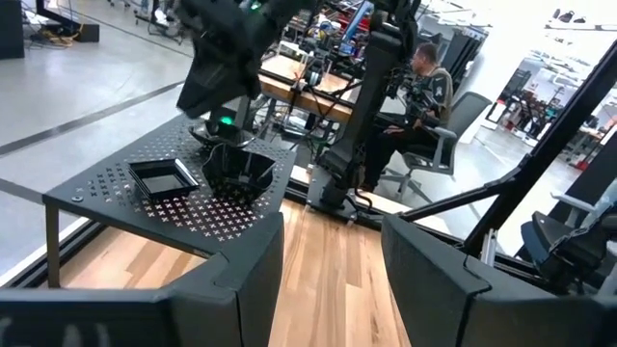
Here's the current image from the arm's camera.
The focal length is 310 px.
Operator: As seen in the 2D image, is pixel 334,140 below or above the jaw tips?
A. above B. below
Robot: A. above
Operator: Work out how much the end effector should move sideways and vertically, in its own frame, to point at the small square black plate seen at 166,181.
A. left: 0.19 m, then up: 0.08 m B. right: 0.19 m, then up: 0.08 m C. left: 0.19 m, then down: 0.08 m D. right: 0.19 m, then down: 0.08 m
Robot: C. left: 0.19 m, then down: 0.08 m
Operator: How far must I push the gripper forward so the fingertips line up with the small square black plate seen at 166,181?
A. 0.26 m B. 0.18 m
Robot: A. 0.26 m
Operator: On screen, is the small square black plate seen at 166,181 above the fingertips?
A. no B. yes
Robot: B. yes
